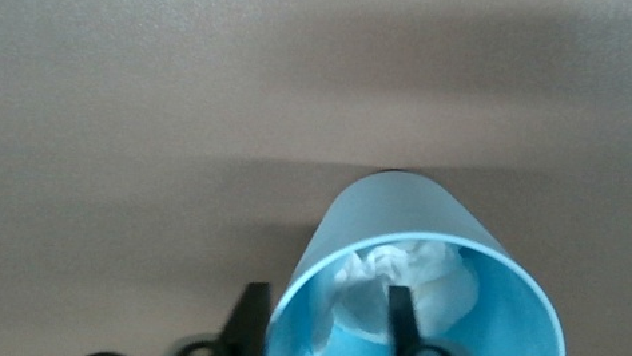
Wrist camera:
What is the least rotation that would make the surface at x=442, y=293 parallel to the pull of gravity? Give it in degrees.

81

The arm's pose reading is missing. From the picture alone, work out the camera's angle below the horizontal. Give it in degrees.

71

